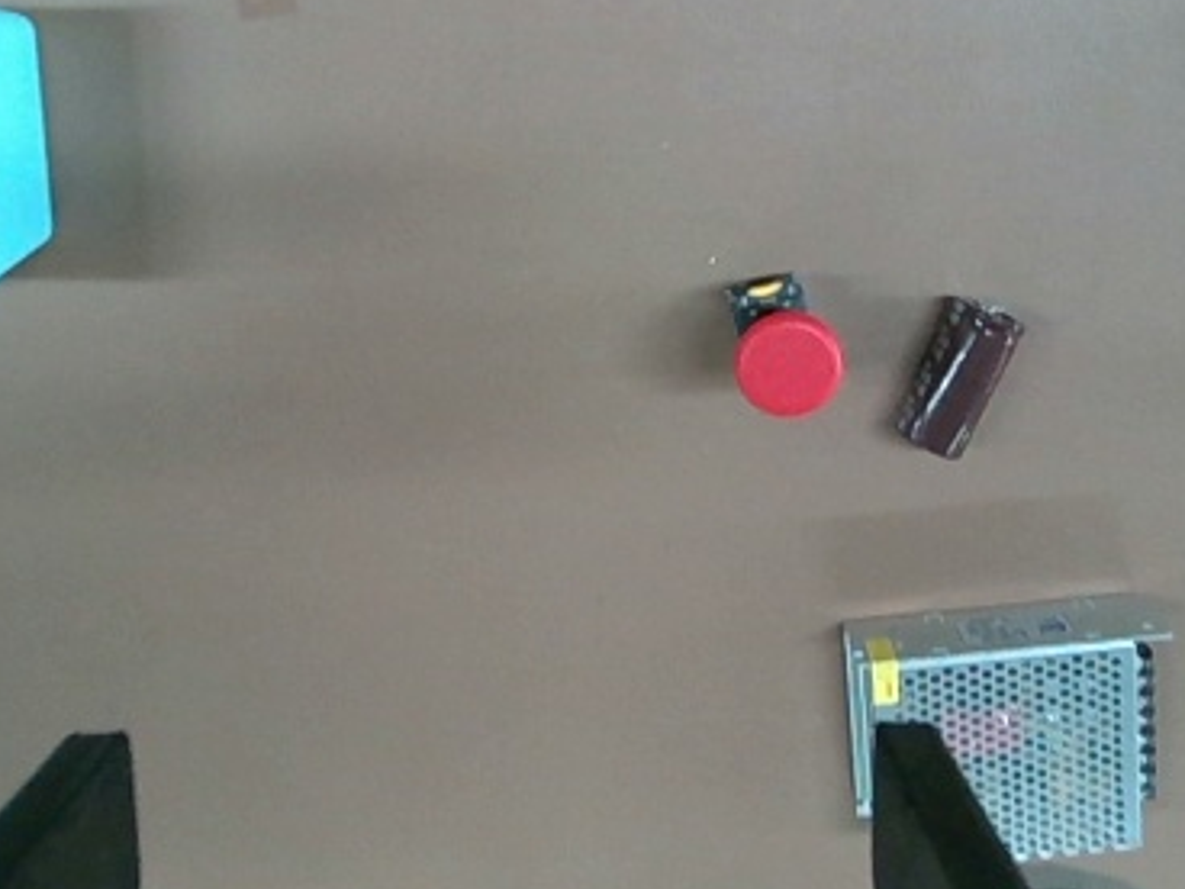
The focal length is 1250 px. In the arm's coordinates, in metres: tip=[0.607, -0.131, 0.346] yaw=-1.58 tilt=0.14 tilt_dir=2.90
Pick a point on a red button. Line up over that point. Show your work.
Red button: at (790, 352)
Spot straight below the gripper: (591, 244)
Gap right in the image ≈ 0.071 m
Gap up in the image ≈ -0.023 m
Image right, in the arm's axes = (cos(yaw), sin(yaw)) = (cos(-1.58), sin(-1.58)) = (-0.009, -1.000)
Image up, in the arm's axes = (-sin(yaw), cos(yaw)) = (1.000, -0.009)
Move = gap right × image right + gap up × image up = 0.071 × (-0.009, -1.000) + (-0.023) × (1.000, -0.009) = (-0.024, -0.071) m
Goal = tip + move = (0.607, -0.131) + (-0.024, -0.071) = (0.583, -0.202) m
Length of the move = √((-0.024)² + (-0.071)²) = 0.075 m
Lined up already (within 0.02 m)? 0.075 ≥ 0.02, so no
